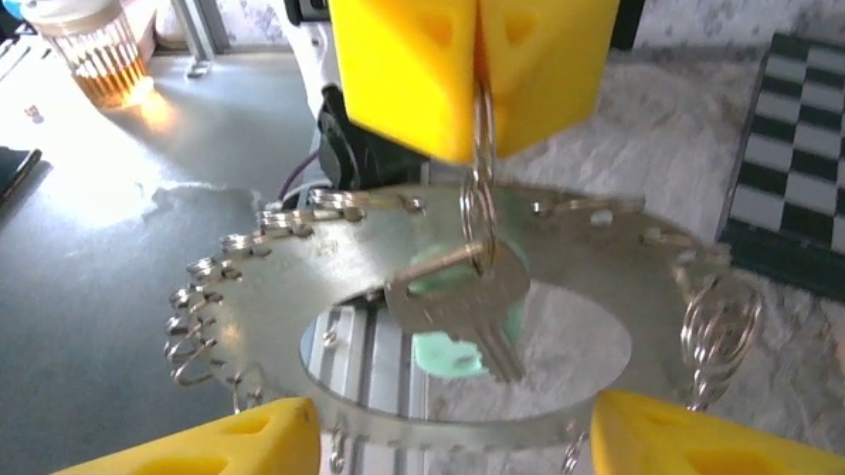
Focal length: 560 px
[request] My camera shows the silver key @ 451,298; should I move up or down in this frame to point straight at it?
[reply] Up.
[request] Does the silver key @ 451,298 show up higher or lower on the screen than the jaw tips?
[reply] Higher.
